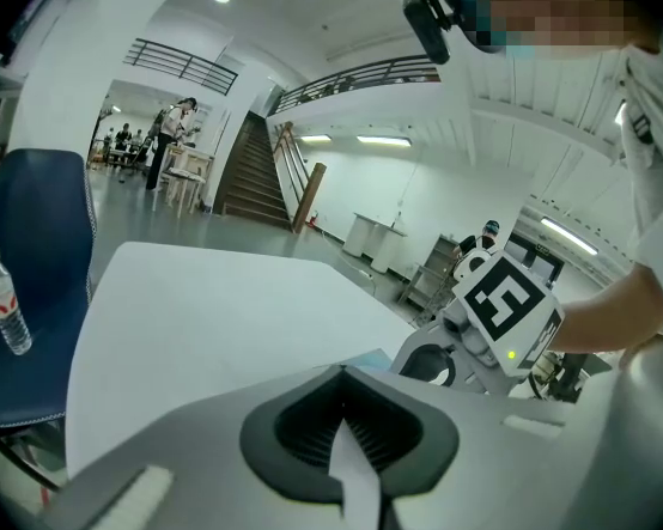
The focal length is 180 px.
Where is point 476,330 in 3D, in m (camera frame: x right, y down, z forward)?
(0.135, 0.060, 0.133)

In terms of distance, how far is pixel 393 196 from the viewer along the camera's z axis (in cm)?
333.3

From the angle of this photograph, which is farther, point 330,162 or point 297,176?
point 330,162

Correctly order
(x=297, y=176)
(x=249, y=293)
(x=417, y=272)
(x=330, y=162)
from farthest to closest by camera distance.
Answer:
1. (x=330, y=162)
2. (x=297, y=176)
3. (x=417, y=272)
4. (x=249, y=293)

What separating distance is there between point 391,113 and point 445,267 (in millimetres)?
2706

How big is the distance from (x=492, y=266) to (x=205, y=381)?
0.303 meters

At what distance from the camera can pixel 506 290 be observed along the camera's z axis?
0.368ft

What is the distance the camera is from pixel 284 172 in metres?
3.954

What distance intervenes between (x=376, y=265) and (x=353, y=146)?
3.127 meters

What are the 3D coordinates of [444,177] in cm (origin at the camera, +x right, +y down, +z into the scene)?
(197.2, -157.5, 270.4)

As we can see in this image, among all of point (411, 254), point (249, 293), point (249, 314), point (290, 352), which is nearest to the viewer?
point (290, 352)

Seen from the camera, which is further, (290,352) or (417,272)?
(417,272)

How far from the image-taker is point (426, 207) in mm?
2899

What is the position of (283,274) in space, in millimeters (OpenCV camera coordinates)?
(-125, 24, 458)

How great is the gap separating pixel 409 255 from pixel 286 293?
3063mm

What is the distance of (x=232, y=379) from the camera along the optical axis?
6.33 inches

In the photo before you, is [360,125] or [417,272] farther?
[360,125]

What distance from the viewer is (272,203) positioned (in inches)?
132.58

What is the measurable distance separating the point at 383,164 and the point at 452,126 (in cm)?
162.6

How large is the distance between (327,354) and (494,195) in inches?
136.77

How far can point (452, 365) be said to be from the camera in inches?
5.52

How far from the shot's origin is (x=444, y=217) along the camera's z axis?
2694 millimetres

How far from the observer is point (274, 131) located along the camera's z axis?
4.573m
